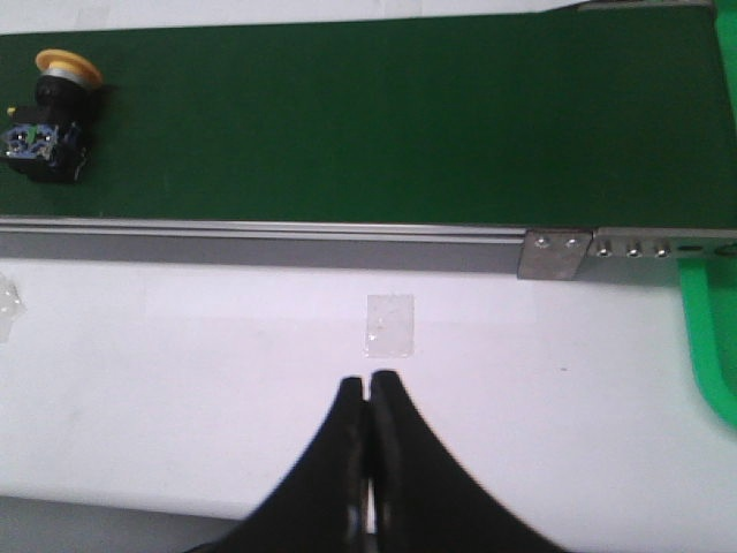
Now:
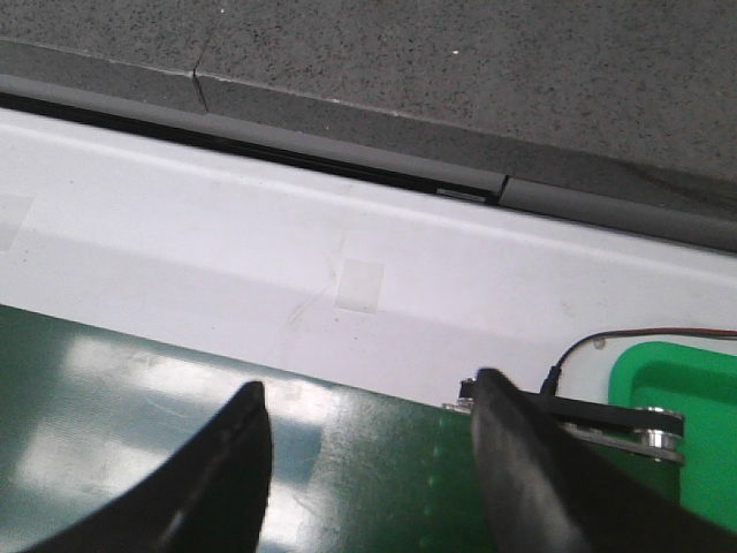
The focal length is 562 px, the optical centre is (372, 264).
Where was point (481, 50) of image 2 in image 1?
out of view
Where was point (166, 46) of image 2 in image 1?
out of view
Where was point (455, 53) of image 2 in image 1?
out of view
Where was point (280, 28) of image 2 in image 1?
out of view
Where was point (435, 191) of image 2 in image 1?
out of view
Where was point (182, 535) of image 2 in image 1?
on the gripper
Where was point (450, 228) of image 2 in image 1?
out of view
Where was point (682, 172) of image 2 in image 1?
out of view
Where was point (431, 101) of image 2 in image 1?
out of view
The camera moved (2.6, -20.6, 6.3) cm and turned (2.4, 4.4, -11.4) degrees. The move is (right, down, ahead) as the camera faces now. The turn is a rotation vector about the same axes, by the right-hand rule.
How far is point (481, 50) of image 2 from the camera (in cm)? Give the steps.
In image 1: out of view, so can't triangulate
Estimated depth: about 37.3 cm
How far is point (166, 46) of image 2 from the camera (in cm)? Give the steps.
In image 1: out of view, so can't triangulate
Estimated depth: about 36.5 cm
